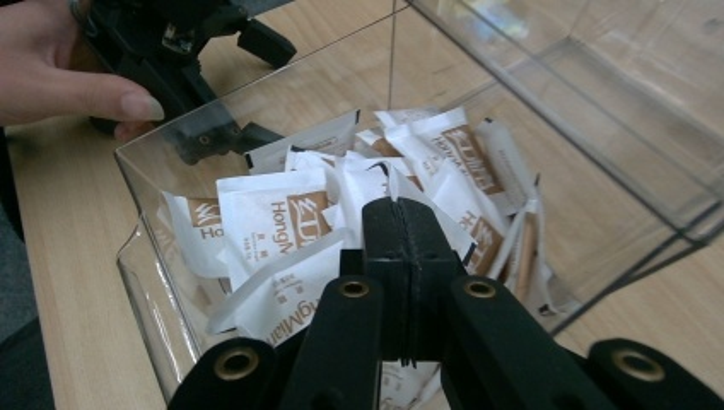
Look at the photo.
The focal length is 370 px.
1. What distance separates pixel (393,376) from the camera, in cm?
The camera is 13.3 cm from pixel (393,376).
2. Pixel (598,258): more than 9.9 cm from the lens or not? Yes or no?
Yes
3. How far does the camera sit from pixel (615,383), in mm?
Close to 53 mm.
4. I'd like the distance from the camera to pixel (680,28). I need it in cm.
Depth: 27.7 cm.
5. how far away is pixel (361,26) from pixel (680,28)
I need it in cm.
roughly 24.6 cm
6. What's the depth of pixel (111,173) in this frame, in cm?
Estimated at 26.2 cm.
